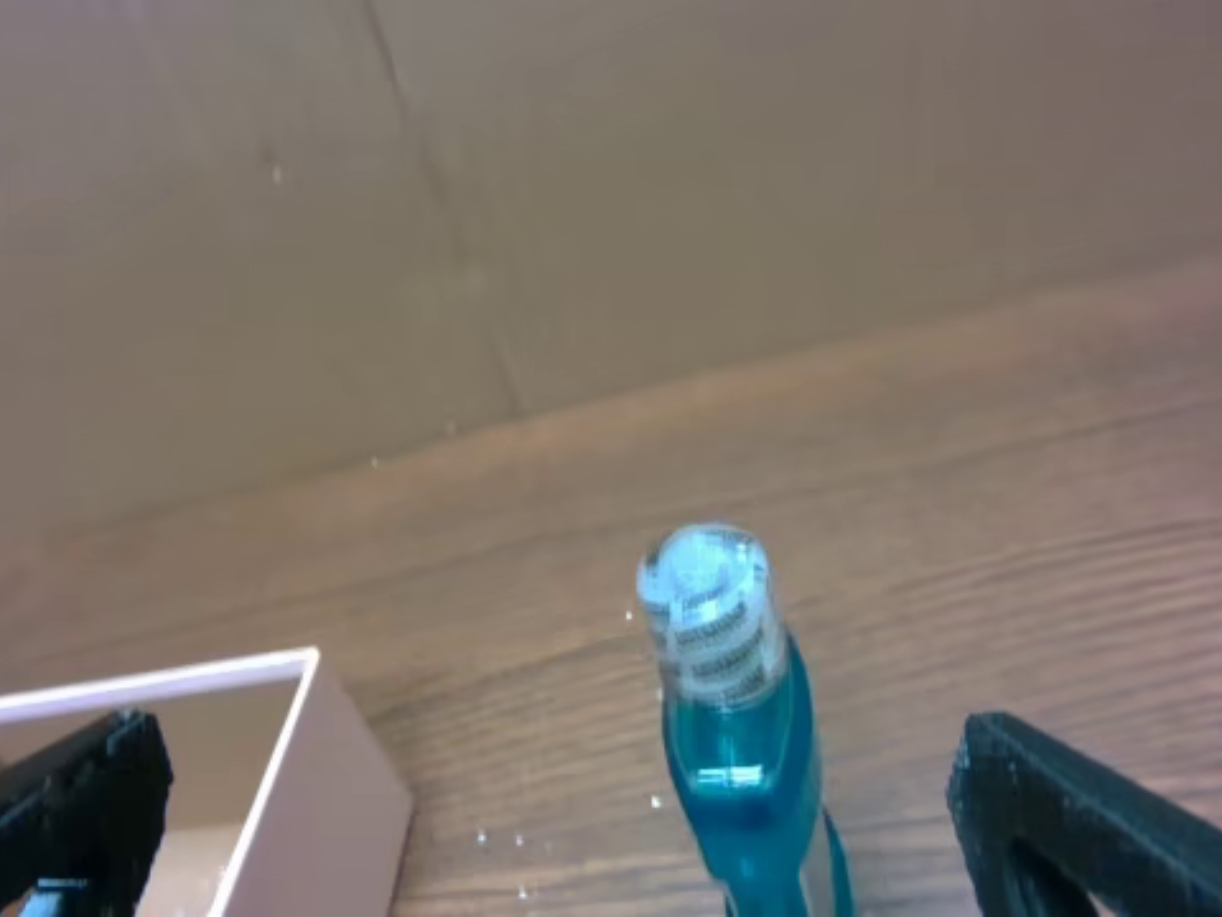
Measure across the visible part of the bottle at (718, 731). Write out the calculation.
Real size ≈ 3.8 cm
Edges: (666, 742), (811, 712)
Apparent size = √((811 − 666)² + (742 − 712)²) = 148 px
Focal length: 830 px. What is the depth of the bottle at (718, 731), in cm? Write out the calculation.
Distance from the camera = focal length × real size / apparent size = 830 × 3.8 / 148 = 21.3 cm
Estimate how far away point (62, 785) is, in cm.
7.7
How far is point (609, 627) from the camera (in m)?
0.432
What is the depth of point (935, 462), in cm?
46.0
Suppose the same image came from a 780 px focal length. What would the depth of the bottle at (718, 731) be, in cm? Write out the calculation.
Distance from the camera = focal length × real size / apparent size = 780 × 3.8 / 148 = 20.0 cm
